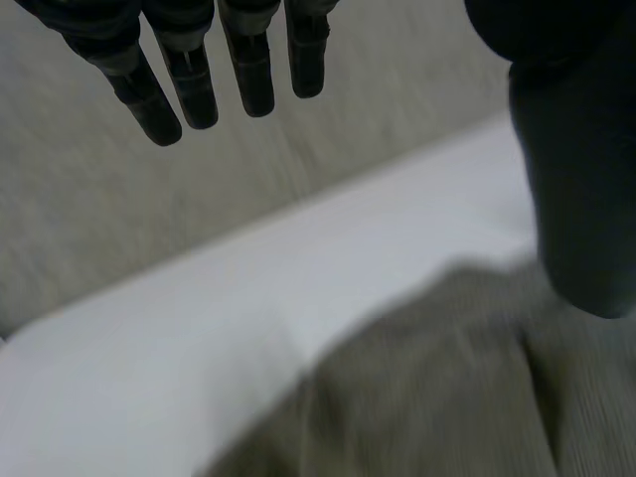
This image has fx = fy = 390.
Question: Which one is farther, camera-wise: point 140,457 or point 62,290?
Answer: point 62,290

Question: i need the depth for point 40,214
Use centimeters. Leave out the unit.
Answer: 61.4

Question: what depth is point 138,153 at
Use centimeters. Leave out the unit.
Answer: 63.6

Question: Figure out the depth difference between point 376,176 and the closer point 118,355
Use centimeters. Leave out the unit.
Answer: 19.5

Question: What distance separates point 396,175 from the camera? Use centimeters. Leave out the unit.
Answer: 65.6

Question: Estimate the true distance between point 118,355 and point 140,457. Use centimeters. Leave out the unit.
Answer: 15.9

